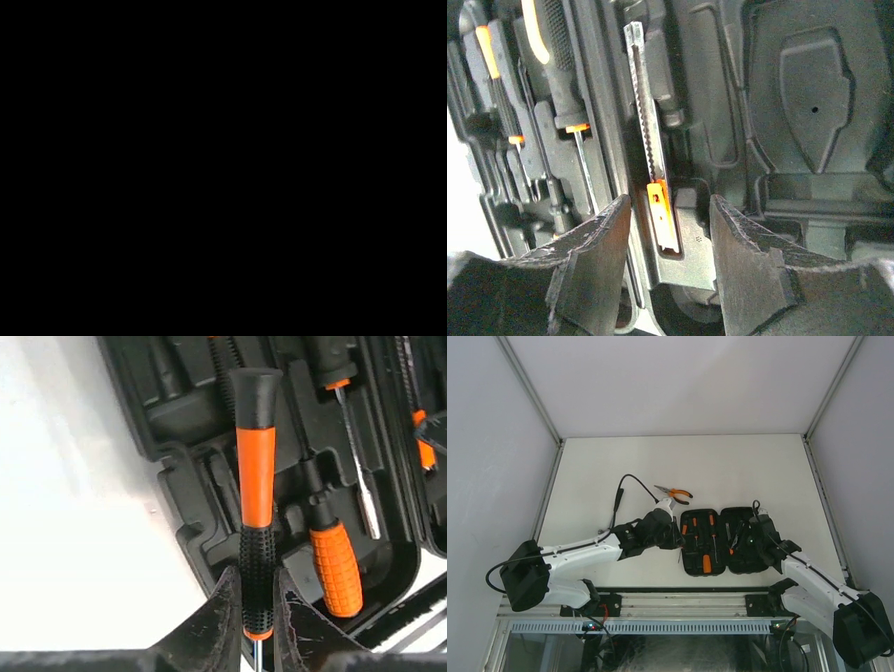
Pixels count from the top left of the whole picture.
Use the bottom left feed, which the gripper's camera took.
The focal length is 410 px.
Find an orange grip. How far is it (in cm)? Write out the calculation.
Pixel: (335, 569)
Endpoints: (318, 576), (358, 567)
Apparent size = sqrt((358 - 318)^2 + (576 - 567)^2) = 41 px
Real size ≈ 2.6 cm
Distance from the camera = focal length * real size / apparent size = 410 * 2.6 / 41 = 26.0 cm
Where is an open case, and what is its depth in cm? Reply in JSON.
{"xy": [137, 359], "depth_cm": 17.5}
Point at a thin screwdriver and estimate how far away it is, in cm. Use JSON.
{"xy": [256, 485], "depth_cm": 12.8}
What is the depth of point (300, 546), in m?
0.243
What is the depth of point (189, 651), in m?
0.077
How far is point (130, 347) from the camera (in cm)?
17.2
